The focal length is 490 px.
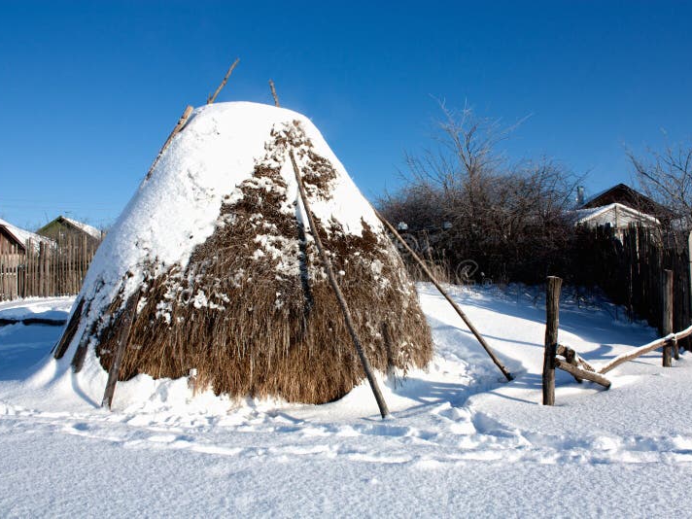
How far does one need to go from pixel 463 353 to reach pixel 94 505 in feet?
16.6

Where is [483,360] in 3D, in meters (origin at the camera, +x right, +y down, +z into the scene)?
(1.79, 1.31, 6.39)

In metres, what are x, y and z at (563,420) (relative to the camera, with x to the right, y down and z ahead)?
(1.68, 1.24, 3.78)

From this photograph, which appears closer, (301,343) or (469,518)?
(469,518)

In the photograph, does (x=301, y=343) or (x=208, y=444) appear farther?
(x=301, y=343)

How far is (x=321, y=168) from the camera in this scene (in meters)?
5.79

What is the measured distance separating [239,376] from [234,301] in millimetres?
686

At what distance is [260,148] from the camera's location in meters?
5.58

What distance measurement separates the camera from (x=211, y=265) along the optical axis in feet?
15.5

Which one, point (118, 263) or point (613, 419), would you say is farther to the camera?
point (118, 263)

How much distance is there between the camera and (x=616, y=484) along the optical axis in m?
2.56

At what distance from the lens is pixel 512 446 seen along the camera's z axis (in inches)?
128

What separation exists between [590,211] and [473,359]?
11.3 metres

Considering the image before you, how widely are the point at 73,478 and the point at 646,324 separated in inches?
366

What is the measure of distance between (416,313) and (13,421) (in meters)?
3.85

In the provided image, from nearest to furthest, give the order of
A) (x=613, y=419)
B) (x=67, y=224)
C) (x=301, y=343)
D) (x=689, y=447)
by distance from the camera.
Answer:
(x=689, y=447), (x=613, y=419), (x=301, y=343), (x=67, y=224)

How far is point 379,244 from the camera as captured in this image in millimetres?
5622

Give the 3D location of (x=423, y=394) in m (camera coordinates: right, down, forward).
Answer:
(0.80, 1.39, 5.07)

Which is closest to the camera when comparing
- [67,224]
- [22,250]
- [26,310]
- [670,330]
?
[670,330]

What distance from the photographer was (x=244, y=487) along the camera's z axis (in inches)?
101

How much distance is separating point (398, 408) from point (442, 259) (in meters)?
8.75

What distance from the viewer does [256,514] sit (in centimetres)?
227

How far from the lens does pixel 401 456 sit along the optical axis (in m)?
3.04
